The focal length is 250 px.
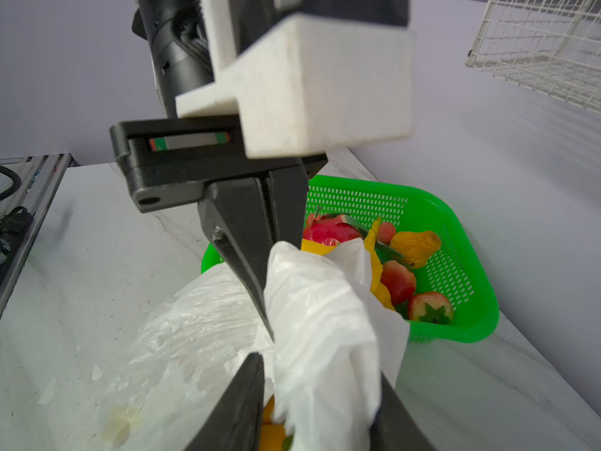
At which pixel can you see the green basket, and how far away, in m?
[467, 281], 0.350 m

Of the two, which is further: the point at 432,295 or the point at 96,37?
the point at 96,37

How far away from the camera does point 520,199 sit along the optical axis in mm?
379

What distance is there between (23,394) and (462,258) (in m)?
0.572

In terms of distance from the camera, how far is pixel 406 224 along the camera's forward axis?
481mm

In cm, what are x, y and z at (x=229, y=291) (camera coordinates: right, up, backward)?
(-4.2, -3.6, -15.2)

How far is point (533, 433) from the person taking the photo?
1.008 feet

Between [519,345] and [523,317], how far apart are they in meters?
0.048

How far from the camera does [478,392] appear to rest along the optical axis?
0.332 metres

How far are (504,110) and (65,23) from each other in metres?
0.794

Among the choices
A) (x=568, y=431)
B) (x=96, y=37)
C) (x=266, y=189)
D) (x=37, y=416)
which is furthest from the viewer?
(x=96, y=37)

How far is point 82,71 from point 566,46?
0.819 metres

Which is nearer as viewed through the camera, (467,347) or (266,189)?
(266,189)

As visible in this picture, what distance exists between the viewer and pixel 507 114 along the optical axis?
1.229 feet

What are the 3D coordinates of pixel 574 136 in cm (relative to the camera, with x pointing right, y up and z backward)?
(34.9, 10.6, -31.1)

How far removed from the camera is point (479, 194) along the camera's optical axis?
17.12 inches

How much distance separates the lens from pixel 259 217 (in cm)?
11.3

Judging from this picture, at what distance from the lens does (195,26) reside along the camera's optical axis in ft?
0.415

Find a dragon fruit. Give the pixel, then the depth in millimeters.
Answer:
(329, 230), 382 millimeters
